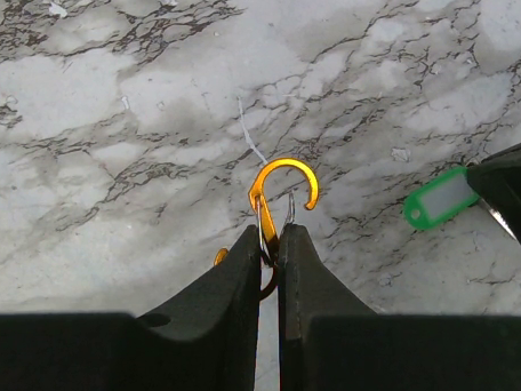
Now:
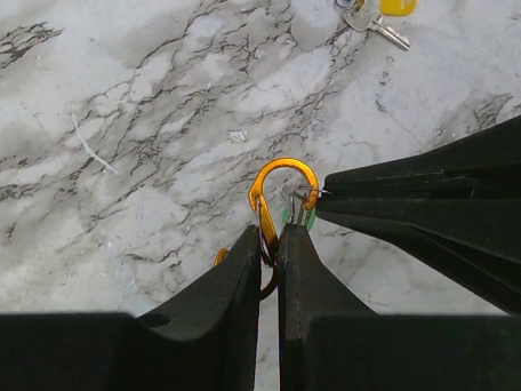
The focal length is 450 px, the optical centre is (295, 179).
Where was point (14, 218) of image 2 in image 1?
[166, 198]
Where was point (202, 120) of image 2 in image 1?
[367, 131]
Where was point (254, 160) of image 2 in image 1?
[413, 184]
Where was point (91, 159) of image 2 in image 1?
[250, 151]
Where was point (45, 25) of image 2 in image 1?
[228, 2]
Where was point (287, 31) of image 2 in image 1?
[469, 49]
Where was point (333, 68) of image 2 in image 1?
[510, 98]
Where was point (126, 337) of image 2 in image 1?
on the gripper
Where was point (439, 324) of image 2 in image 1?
on the gripper
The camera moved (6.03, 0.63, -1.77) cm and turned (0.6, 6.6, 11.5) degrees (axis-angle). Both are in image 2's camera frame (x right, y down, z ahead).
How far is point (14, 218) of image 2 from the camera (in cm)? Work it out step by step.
In image 1: (166, 198)
Lens distortion: small
Corrected for the turn = (166, 198) rotated by (-0.6, -6.6, -11.5) degrees = (115, 235)
Parallax in x = 115 - 14 = 101 px
Pixels from centre = 115 - 295 = -180 px
Depth = (focal length * move right - pixels from centre * move ahead) / parallax = (450 * 6.03 - (-180) * (-1.77)) / 101 = (2713.5 - 318.6) / 101 = 2394.9 / 101 = 23.7 cm
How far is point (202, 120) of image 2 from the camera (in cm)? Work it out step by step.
In image 1: (367, 131)
Lens distortion: small
Corrected for the turn = (367, 131) rotated by (-0.6, -6.6, -11.5) degrees = (304, 128)
Parallax in x = 304 - 202 = 102 px
Pixels from centre = 304 - 295 = 9 px
Depth = (focal length * move right - pixels from centre * move ahead) / parallax = (450 * 6.03 - 9 * (-1.77)) / 102 = (2713.5 - (-15.93)) / 102 = 2729.43 / 102 = 26.8 cm
